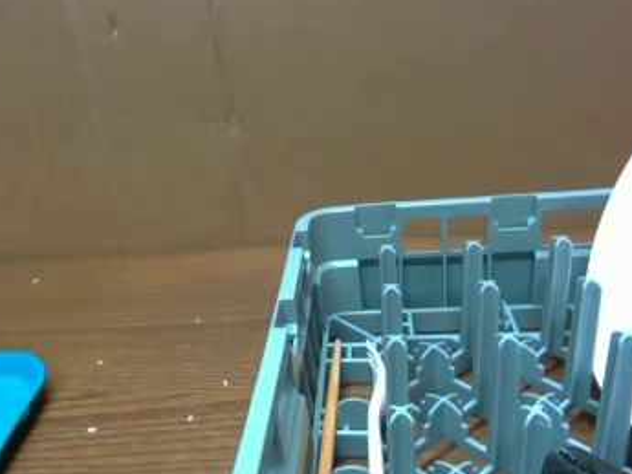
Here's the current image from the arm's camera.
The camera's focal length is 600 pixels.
Operator: From the camera's point of view, how much farther is the spot at (213, 68) than the spot at (138, 370)? Tell me briefly.
Robot: Something like 5.2 inches.
Operator: How far back from the spot at (294, 271) is the spot at (129, 167) along the optical axis? Tell me briefly.
Robot: 10.7 inches, approximately.
Operator: If I'm looking through this camera, how far away is the spot at (524, 458)? Tell me briefly.
Robot: I'd estimate 9.4 inches.
Operator: Please determine how far apart the spot at (213, 68) and the spot at (294, 271) are. Tell me briefly.
Robot: The distance is about 12.0 inches.
Operator: the camera and the spot at (200, 207) less than 20 inches apart?
Robot: No
Operator: Depth estimate for the spot at (561, 183), please. Tell me briefly.
Robot: 23.6 inches.
